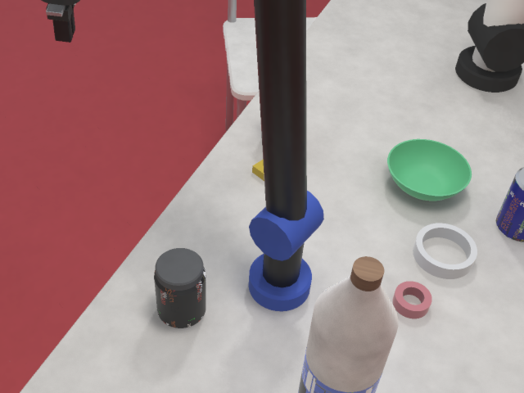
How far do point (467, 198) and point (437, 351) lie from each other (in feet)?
1.074

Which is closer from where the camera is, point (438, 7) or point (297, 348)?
point (297, 348)

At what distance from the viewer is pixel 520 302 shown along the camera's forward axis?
996 millimetres

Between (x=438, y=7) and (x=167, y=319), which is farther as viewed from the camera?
(x=438, y=7)

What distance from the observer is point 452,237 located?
3.516 ft

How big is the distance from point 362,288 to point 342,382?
0.129m

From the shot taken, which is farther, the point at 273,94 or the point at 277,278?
the point at 277,278

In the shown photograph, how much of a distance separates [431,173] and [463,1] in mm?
676

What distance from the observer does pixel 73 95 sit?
8.475 feet

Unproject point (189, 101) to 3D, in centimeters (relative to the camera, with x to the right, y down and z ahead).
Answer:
(-28.5, -37.6, 259.7)

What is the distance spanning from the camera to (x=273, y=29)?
2.217 ft

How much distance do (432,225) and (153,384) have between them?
504 millimetres

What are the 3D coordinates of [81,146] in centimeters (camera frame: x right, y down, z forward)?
(-65.0, -17.8, 237.4)

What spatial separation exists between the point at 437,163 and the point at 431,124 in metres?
0.131

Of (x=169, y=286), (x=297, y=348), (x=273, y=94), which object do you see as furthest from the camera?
(x=297, y=348)

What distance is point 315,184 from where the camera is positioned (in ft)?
3.782

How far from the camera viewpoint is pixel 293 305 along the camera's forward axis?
37.53 inches

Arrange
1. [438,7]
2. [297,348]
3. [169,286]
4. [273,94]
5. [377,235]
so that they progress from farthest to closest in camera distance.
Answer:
[438,7], [377,235], [297,348], [169,286], [273,94]

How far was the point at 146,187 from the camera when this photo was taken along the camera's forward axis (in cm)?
224.5

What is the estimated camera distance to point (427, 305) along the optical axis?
959 mm

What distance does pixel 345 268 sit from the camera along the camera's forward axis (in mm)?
1023

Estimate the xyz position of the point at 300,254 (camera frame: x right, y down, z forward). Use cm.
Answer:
(5.3, 8.0, 91.1)

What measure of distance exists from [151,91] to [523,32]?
64.94 inches
